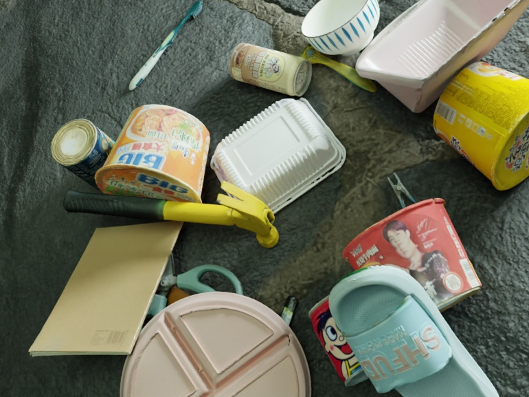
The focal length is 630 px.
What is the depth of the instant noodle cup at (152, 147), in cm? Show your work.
Edges: (95, 173), (205, 173)
Actual span ≈ 15.4 cm
Span in the image = 205 − 95 = 110 px
Distance = focal length × actual span / span in the image = 630 × 15.4 / 110 = 88.2 cm
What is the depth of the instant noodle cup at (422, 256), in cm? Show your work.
Edges: (343, 258), (445, 202)
Actual span ≈ 13.4 cm
Span in the image = √((445 − 343)² + (258 − 202)²) = 116 px
Distance = focal length × actual span / span in the image = 630 × 13.4 / 116 = 72.8 cm
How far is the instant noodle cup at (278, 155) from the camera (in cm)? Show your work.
Edges: (218, 179), (316, 111)
Actual span ≈ 16.7 cm
Span in the image = √((316 − 218)² + (179 − 111)²) = 119 px
Distance = focal length × actual span / span in the image = 630 × 16.7 / 119 = 88.4 cm
